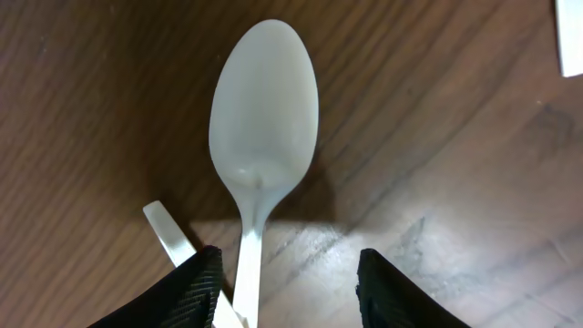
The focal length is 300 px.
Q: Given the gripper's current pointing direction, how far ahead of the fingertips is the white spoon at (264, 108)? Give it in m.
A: about 0.030 m
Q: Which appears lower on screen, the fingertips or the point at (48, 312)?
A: the point at (48, 312)
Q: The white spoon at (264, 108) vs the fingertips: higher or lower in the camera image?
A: higher
